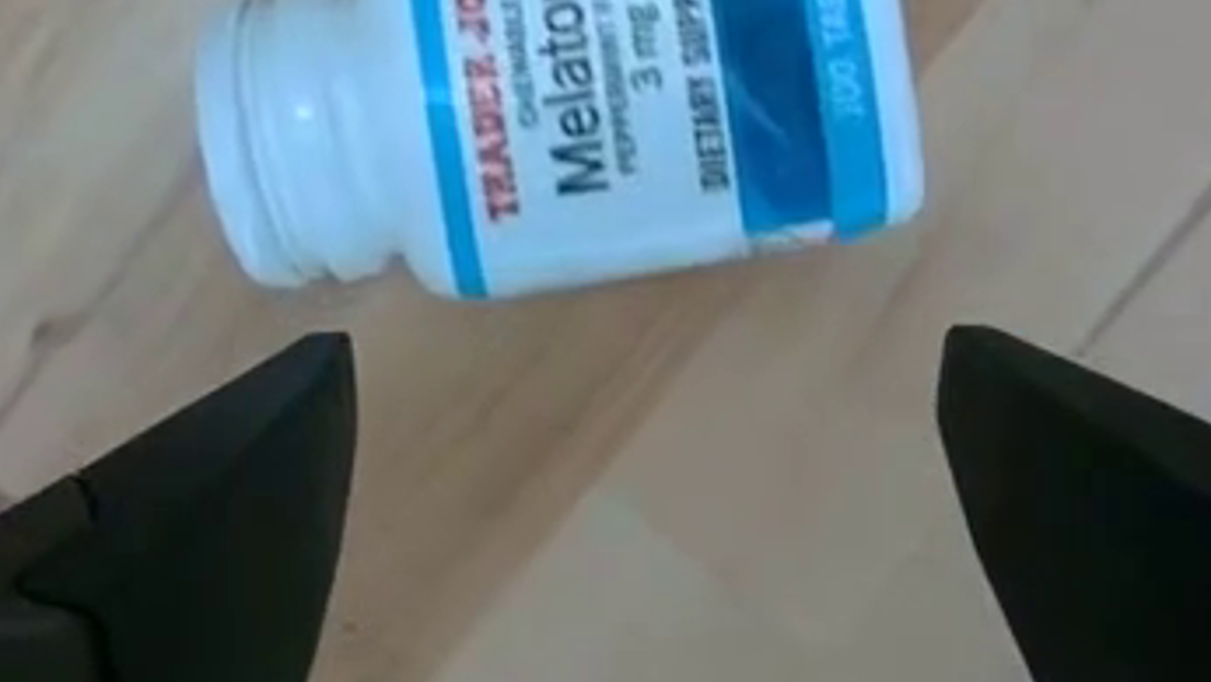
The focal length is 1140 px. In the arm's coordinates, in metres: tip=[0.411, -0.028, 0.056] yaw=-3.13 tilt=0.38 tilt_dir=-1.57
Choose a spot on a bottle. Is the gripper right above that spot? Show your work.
Bottle: at (589, 103)
Going straight down, the gripper lands at: (609, 324)
Error right in the image ≈ -0.005 m
Error up in the image ≈ 0.029 m
Image right, in the arm's axes = (cos(yaw), sin(yaw)) = (cos(-3.13), sin(-3.13)) = (-1.000, -0.012)
Image up, in the arm's axes = (-sin(yaw), cos(yaw)) = (0.012, -1.000)
Move = error right × image right + error up × image up = -0.005 × (-1.000, -0.012) + 0.029 × (0.012, -1.000) = (0.005, -0.029) m
New position = tip + move = (0.411, -0.028) + (0.005, -0.029) = (0.416, -0.057) m
Distance to move = √(0.005² + (-0.029)²) = 0.029 m
Lined up (within 0.02 m)? 0.029 ≥ 0.02, so no
